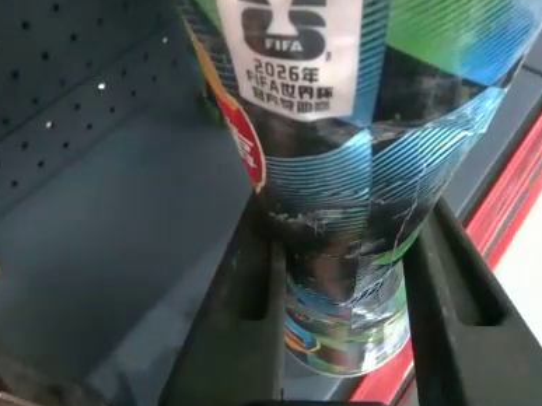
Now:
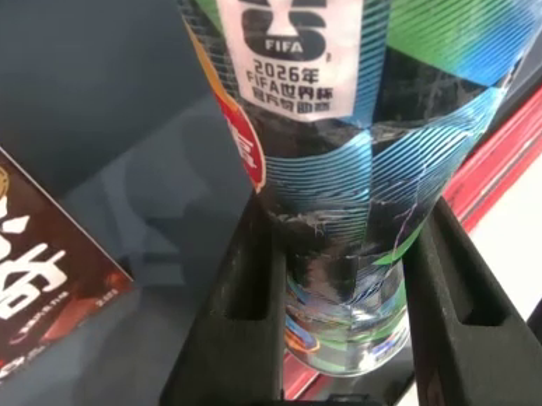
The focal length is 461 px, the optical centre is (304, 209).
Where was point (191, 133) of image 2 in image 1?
[187, 304]
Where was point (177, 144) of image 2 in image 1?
[176, 317]
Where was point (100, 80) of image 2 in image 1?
[107, 267]
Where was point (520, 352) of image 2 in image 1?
on the gripper
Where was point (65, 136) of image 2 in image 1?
[82, 324]
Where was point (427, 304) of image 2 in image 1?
on the gripper
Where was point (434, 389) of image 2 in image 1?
on the gripper
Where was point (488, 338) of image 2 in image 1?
on the gripper
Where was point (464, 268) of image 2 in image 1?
on the gripper
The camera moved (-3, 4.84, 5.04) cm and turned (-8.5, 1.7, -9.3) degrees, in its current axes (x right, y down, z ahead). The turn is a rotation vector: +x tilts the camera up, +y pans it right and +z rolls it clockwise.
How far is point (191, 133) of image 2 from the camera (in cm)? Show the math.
Same point in image 1: (187, 304)
Lens distortion: small
Corrected for the turn = (187, 304) rotated by (8.5, -1.7, 9.3) degrees = (166, 214)
Shift in y = 214 - 133 = 81 px
Pixels from centre = 214 - 209 = 5 px
Depth = (focal length * move down - pixels from centre * move ahead) / shift = (461 * 4.84 - 5 * 5.04) / 81 = (2231.24 - 25.2) / 81 = 2206.04 / 81 = 27.2 cm
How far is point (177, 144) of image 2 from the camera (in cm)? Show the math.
Same point in image 1: (176, 317)
Lens distortion: small
Corrected for the turn = (176, 317) rotated by (8.5, -1.7, 9.3) degrees = (154, 225)
Shift in y = 225 - 144 = 81 px
Pixels from centre = 225 - 209 = 16 px
Depth = (focal length * move down - pixels from centre * move ahead) / shift = (461 * 4.84 - 16 * 5.04) / 81 = (2231.24 - 80.64) / 81 = 2150.6 / 81 = 26.6 cm
